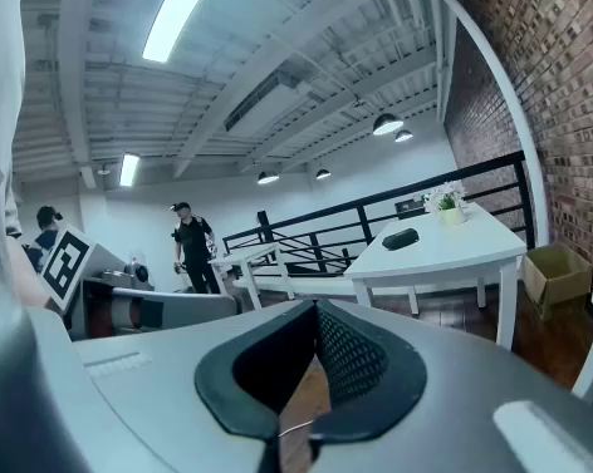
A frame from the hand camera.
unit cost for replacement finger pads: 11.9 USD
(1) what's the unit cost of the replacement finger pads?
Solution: The replacement finger pads cost 11.9 USD each.
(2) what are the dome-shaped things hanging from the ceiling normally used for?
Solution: Lighting the room
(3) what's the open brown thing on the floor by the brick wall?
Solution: A cardboard box
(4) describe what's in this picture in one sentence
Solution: A wide-angle gripper view of a loft-like room with white tables, a black railing, a brick wall, hanging lamps, and people standing on the left side.
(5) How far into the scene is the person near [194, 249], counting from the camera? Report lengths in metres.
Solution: Roughly 2.57 metres from the viewpoint.
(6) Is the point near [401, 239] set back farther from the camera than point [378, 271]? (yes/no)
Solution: yes
